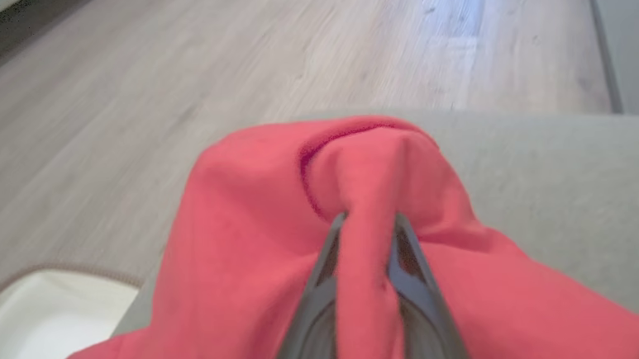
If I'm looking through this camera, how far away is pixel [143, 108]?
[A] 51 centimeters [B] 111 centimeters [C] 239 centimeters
[B] 111 centimeters

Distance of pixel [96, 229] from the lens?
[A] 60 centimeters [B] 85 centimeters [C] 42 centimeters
[B] 85 centimeters

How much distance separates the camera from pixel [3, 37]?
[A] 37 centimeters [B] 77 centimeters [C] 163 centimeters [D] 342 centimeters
[C] 163 centimeters

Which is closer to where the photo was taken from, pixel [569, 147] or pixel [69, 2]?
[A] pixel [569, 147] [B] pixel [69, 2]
[A] pixel [569, 147]

